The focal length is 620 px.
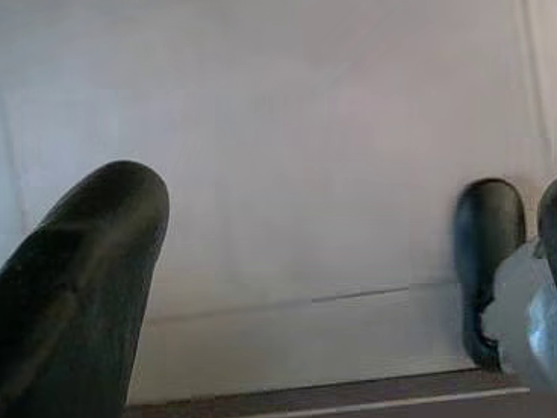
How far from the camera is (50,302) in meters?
0.067

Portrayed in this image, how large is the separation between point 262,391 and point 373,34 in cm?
39.3

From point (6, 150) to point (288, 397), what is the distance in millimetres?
403

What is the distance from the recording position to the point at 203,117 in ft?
2.069

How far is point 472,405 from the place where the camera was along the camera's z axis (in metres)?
0.649

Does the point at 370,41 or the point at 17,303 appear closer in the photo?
the point at 17,303

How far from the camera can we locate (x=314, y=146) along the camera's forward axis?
2.019ft

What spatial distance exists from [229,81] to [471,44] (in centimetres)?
24.1

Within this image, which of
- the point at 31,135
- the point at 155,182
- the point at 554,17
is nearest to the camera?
the point at 155,182

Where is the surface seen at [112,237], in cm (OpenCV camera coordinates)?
(-2.1, 0.3, 8.1)

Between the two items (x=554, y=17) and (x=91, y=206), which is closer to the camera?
(x=91, y=206)

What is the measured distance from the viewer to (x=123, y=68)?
636 millimetres

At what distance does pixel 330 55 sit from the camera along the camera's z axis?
59.8 cm

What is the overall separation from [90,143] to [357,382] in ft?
1.240

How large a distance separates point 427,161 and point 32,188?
1.387 ft

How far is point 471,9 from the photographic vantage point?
56.9cm

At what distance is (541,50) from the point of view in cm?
56.3

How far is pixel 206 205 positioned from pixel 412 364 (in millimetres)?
272

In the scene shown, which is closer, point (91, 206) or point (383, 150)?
point (91, 206)

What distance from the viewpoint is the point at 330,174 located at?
24.31 inches

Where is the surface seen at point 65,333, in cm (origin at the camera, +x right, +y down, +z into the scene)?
(-2.2, 1.3, 6.6)

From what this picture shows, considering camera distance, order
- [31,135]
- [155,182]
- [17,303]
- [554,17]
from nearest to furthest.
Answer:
1. [17,303]
2. [155,182]
3. [554,17]
4. [31,135]

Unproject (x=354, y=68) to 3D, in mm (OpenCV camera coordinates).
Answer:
(75, -138, 597)
